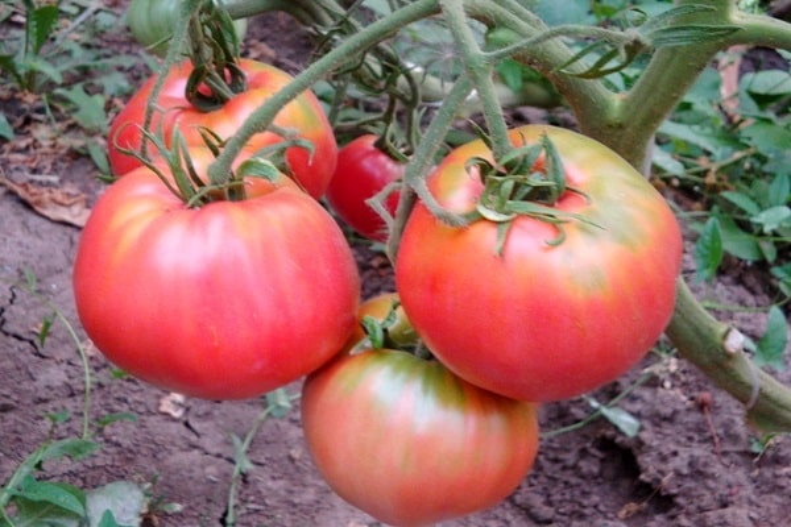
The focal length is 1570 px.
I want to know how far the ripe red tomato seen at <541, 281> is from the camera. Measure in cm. Roughly 48.4 cm.
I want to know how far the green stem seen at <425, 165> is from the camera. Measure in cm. Roughly 50.7 cm.
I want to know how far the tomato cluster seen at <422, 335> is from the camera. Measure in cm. Roughly 51.4 cm.
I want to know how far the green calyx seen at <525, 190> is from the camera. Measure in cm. Roughly 50.2 cm.
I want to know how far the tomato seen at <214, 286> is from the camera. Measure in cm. Roughly 51.2 cm.
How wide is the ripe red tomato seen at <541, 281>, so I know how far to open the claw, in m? Roughly 0.089 m.
